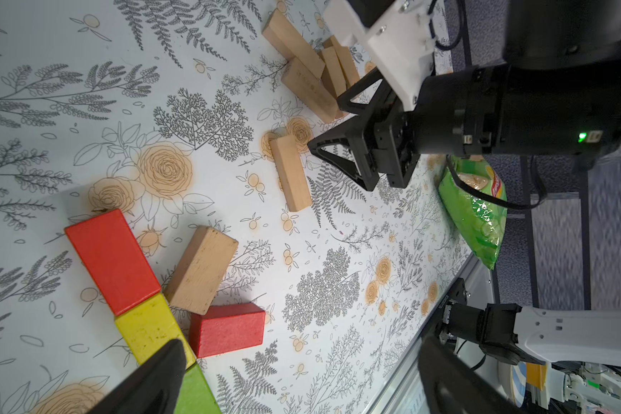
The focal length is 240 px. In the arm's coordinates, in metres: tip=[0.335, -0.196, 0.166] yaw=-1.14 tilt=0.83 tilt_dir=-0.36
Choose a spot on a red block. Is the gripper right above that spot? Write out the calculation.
Red block: at (103, 240)
Going straight down, the gripper lands at: (205, 292)
Gap right in the picture ≈ -0.063 m
Gap up in the picture ≈ 0.039 m
Picture right, in the arm's axes = (cos(yaw), sin(yaw)) = (cos(-1.14), sin(-1.14)) = (0.418, -0.909)
Picture up, in the arm's axes = (-sin(yaw), cos(yaw)) = (0.909, 0.418)
Move = gap right × picture right + gap up × picture up = -0.063 × (0.418, -0.909) + 0.039 × (0.909, 0.418) = (0.009, 0.074) m
Goal = tip + move = (0.335, -0.196) + (0.009, 0.074) = (0.344, -0.122) m
Distance to move = √(0.009² + 0.074²) = 0.075 m
Lined up (within 0.02 m)? 0.075 ≥ 0.02, so no
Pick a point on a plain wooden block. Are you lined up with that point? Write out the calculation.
Plain wooden block: at (205, 261)
Going straight down, the gripper lands at: (205, 292)
Gap right in the picture ≈ -0.001 m
Gap up in the picture ≈ 0.022 m
Picture right, in the arm's axes = (cos(yaw), sin(yaw)) = (cos(-1.14), sin(-1.14)) = (0.418, -0.909)
Picture up, in the arm's axes = (-sin(yaw), cos(yaw)) = (0.909, 0.418)
Move = gap right × picture right + gap up × picture up = -0.001 × (0.418, -0.909) + 0.022 × (0.909, 0.418) = (0.020, 0.010) m
Goal = tip + move = (0.335, -0.196) + (0.020, 0.010) = (0.355, -0.186) m
Distance to move = √(0.020² + 0.010²) = 0.022 m
Lined up (within 0.02 m)? 0.022 ≥ 0.02, so no
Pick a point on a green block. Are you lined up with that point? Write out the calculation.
Green block: at (198, 411)
Going straight down, the gripper lands at: (205, 292)
Gap right in the picture ≈ -0.001 m
Gap up in the picture ≈ -0.084 m
Picture right, in the arm's axes = (cos(yaw), sin(yaw)) = (cos(-1.14), sin(-1.14)) = (0.418, -0.909)
Picture up, in the arm's axes = (-sin(yaw), cos(yaw)) = (0.909, 0.418)
Move = gap right × picture right + gap up × picture up = -0.001 × (0.418, -0.909) + (-0.084) × (0.909, 0.418) = (-0.077, -0.034) m
Goal = tip + move = (0.335, -0.196) + (-0.077, -0.034) = (0.258, -0.230) m
Distance to move = √((-0.077)² + (-0.034)²) = 0.084 m
Lined up (within 0.02 m)? 0.084 ≥ 0.02, so no
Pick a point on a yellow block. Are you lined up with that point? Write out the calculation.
Yellow block: at (148, 326)
Going straight down, the gripper lands at: (205, 292)
Gap right in the picture ≈ -0.037 m
Gap up in the picture ≈ -0.016 m
Picture right, in the arm's axes = (cos(yaw), sin(yaw)) = (cos(-1.14), sin(-1.14)) = (0.418, -0.909)
Picture up, in the arm's axes = (-sin(yaw), cos(yaw)) = (0.909, 0.418)
Move = gap right × picture right + gap up × picture up = -0.037 × (0.418, -0.909) + (-0.016) × (0.909, 0.418) = (-0.030, 0.027) m
Goal = tip + move = (0.335, -0.196) + (-0.030, 0.027) = (0.305, -0.169) m
Distance to move = √((-0.030)² + 0.027²) = 0.040 m
Lined up (within 0.02 m)? 0.040 ≥ 0.02, so no
